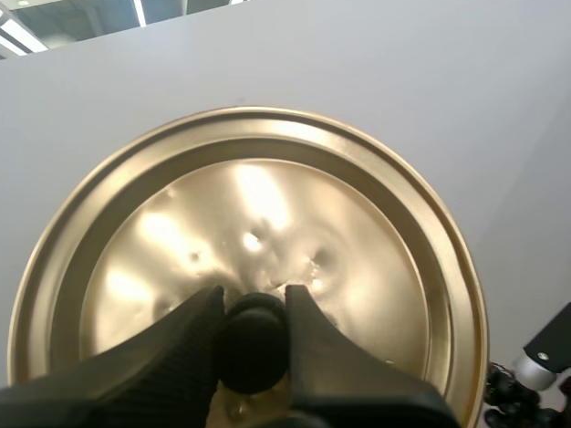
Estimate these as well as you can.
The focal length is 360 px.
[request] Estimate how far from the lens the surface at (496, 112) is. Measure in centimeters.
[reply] It's 47.7 centimeters away.
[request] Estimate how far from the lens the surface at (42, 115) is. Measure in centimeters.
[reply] It's 35.5 centimeters away.
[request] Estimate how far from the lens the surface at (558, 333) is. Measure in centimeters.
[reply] It's 29.3 centimeters away.
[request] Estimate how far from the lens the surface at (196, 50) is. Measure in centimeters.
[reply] It's 36.6 centimeters away.
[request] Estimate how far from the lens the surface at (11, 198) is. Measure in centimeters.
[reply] It's 36.5 centimeters away.
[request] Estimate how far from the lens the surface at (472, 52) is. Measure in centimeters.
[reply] It's 44.9 centimeters away.
